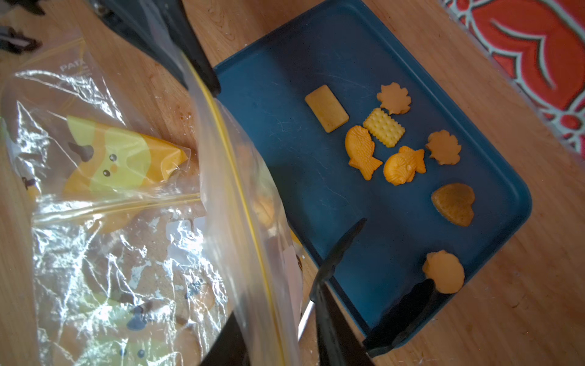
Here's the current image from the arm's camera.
teleop check: sideways distance from claw to the dark blue tray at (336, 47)? No need to be exact.
7 centimeters to the right
Along the tool's pointing axis, how far past the tip is the dark blue tray? No need to be exact.
Approximately 29 centimeters
In image space from the wrist cam, does the gripper go up or down toward the dark blue tray?
Up
